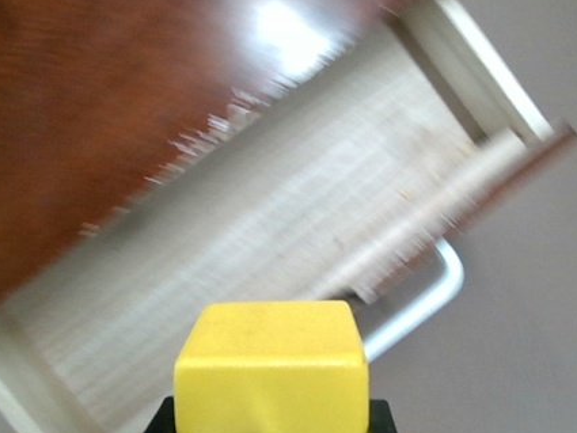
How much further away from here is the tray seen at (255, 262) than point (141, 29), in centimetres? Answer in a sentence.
The gap is 7.8cm.
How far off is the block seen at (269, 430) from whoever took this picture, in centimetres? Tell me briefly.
Roughly 13.5cm.
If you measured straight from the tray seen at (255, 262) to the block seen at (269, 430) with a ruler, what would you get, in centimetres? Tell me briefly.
About 19.0cm apart.
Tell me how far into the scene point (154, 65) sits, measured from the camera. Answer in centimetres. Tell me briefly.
24.2cm or so.
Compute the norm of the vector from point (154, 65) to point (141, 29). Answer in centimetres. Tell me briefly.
approx 1.8cm
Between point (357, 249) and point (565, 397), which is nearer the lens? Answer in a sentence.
Point (357, 249) is nearer.
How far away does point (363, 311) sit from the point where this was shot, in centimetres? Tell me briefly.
Around 33.2cm.
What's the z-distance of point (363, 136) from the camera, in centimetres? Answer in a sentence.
I'd say 32.5cm.
